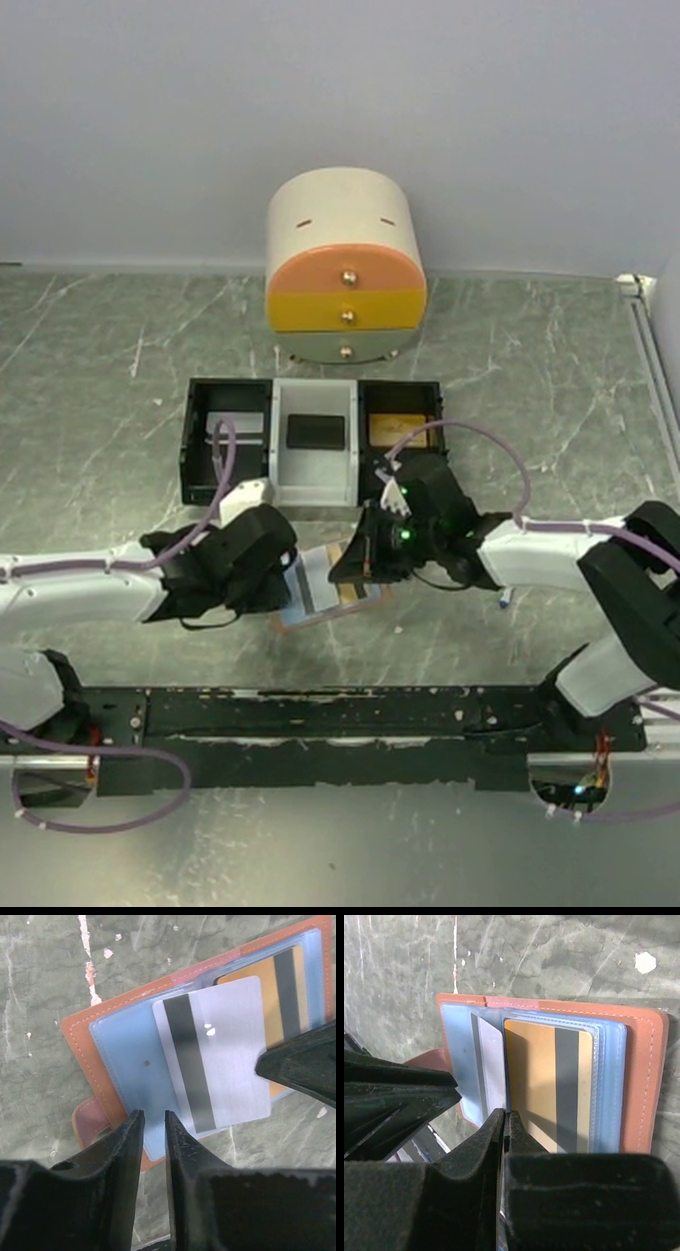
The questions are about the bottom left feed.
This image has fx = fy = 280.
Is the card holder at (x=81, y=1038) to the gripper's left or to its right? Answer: left
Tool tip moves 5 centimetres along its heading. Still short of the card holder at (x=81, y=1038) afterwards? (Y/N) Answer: N
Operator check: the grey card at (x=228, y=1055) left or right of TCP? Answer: right
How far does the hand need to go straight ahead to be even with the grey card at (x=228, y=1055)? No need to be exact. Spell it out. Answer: three centimetres
